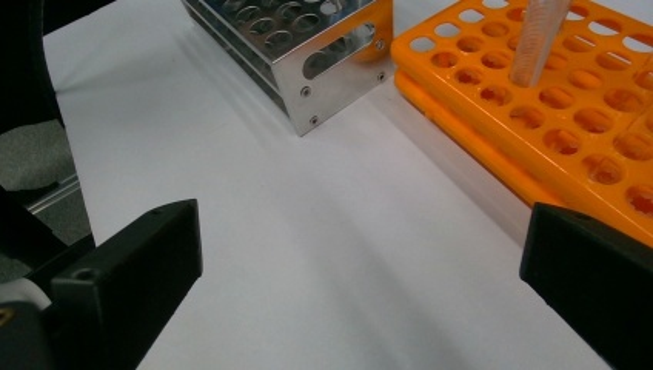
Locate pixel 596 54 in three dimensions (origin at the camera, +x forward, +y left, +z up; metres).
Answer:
(0.200, -0.163, 0.078)

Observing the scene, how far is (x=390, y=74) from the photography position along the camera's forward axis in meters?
0.289

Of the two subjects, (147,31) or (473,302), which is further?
(147,31)

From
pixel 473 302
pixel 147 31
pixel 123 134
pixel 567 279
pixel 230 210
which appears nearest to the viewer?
pixel 567 279

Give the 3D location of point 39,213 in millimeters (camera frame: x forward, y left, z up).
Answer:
(1179, 1019, -102)

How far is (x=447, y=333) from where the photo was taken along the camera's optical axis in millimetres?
180

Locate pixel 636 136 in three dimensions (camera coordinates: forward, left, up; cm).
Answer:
(17.0, -15.9, 2.5)

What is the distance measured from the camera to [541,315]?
176 mm

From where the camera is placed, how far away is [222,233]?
9.51 inches

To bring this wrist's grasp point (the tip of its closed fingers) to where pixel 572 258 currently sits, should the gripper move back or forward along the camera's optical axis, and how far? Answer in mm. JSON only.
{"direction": "back", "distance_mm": 38}

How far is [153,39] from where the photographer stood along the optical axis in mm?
398

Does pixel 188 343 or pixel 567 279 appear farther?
pixel 188 343

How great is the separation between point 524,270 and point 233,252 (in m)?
0.186

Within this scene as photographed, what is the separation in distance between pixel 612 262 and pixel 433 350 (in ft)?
0.438

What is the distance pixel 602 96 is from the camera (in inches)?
7.27

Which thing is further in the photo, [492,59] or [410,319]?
[492,59]

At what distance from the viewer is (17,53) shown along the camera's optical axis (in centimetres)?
99.9

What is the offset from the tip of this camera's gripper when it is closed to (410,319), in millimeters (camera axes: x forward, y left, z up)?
(75, -38, -69)

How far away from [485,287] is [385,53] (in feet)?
0.614

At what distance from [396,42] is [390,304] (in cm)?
17.8

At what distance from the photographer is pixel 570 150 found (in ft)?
0.584

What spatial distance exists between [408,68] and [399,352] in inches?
7.12

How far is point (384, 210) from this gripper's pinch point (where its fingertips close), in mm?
119

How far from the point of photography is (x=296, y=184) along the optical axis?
251 mm

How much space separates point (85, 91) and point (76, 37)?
0.124 meters

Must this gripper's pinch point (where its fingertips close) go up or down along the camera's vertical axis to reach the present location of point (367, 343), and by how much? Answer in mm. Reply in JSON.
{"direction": "down", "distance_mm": 81}

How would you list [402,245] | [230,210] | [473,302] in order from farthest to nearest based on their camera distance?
[230,210] > [402,245] > [473,302]
